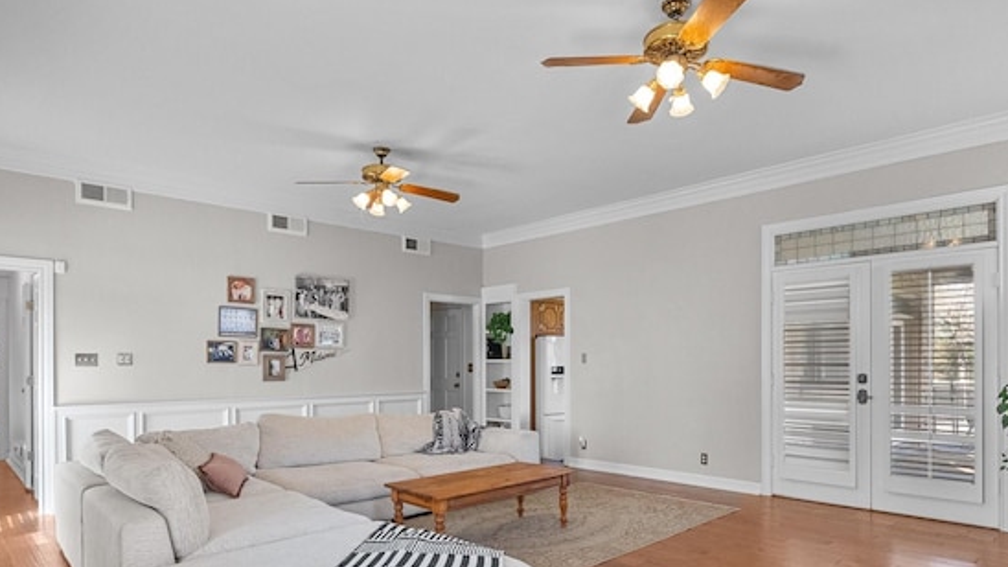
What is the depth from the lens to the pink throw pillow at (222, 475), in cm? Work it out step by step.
Edges: (198, 465), (245, 485)
True size across the line of sight: about 31.8 cm
Size in the image = sqrt((245 - 198)^2 + (485 - 465)^2) = 51 px
Focal length: about 620 px
Distance from the camera = focal length * true size / size in the image = 620 * 31.8 / 51 = 386.6 cm
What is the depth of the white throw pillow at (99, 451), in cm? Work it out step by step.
Edges: (115, 432), (85, 467)
True size across the line of sight: about 27.3 cm
Size in the image = sqrt((115 - 85)^2 + (467 - 432)^2) = 46 px
Distance from the camera = focal length * true size / size in the image = 620 * 27.3 / 46 = 368.0 cm
